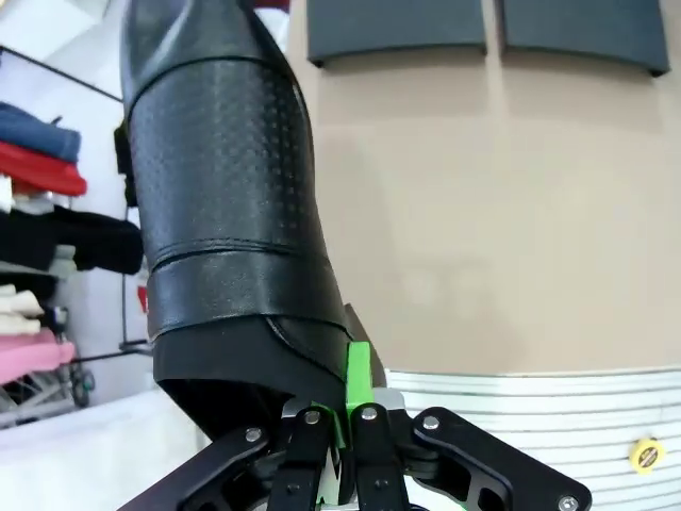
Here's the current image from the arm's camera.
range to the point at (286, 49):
50.5 cm.
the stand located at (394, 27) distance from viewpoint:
38.4 cm.
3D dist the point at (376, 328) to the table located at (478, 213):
18.0 cm.
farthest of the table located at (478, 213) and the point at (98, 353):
The point at (98, 353).
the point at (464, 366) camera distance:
42.3 cm.
